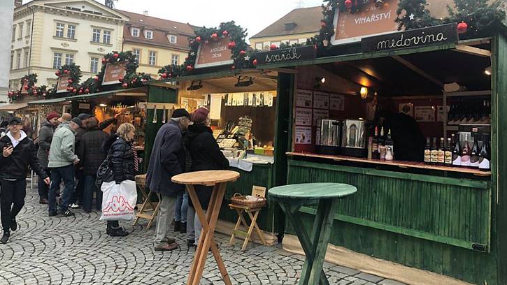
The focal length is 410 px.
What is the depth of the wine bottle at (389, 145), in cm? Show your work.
Edge pixels: (389, 129), (389, 160)
Real size ~ 37.0 cm
Size in the image = 160 - 129 = 31 px
Depth = focal length * real size / size in the image = 410 * 37.0 / 31 = 489.4 cm
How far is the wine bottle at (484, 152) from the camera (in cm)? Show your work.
Edge pixels: (485, 138), (482, 169)
Real size ~ 31.2 cm
Size in the image = sqrt((485 - 482)**2 + (169 - 138)**2) = 31 px
Depth = focal length * real size / size in the image = 410 * 31.2 / 31 = 412.6 cm
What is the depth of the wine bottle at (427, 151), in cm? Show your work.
Edge pixels: (427, 138), (427, 163)
Real size ~ 26.6 cm
Size in the image = 163 - 138 = 25 px
Depth = focal length * real size / size in the image = 410 * 26.6 / 25 = 436.2 cm
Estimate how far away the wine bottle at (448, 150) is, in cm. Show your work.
Edge pixels: (448, 137), (448, 164)
Real size ~ 28.3 cm
Size in the image = 164 - 137 = 27 px
Depth = focal length * real size / size in the image = 410 * 28.3 / 27 = 429.7 cm
